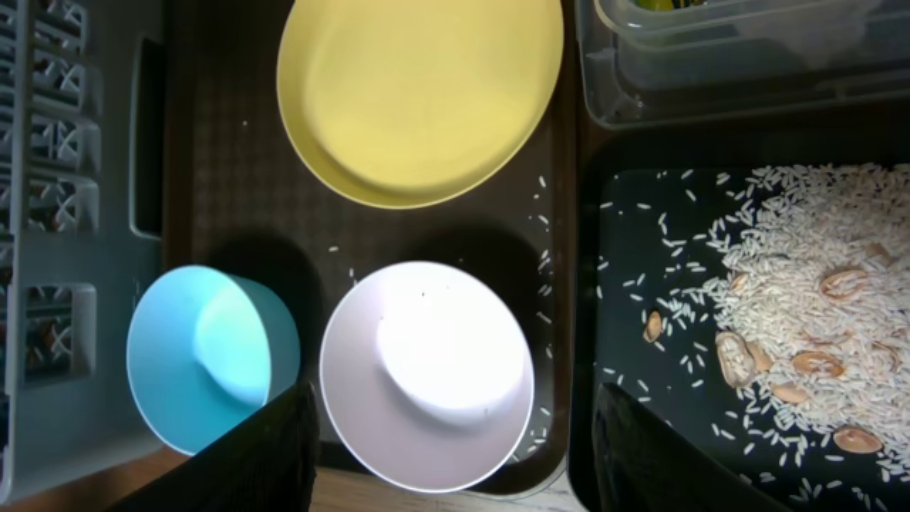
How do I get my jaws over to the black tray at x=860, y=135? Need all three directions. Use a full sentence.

The end effector reaches the black tray at x=860, y=135 with its fingertips after moving 194 mm right, 32 mm up and 151 mm forward.

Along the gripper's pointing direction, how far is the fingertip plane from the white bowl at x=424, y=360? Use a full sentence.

For the fingertips to be even with the white bowl at x=424, y=360, the arm must advance 159 mm.

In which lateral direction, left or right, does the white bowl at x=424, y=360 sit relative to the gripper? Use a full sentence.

For alignment with the white bowl at x=424, y=360, the direction of travel is left.

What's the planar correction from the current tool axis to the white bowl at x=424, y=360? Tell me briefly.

Shift 17 mm left and 106 mm down.

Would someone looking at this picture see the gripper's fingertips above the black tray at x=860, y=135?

No.

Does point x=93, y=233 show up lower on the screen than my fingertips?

No.

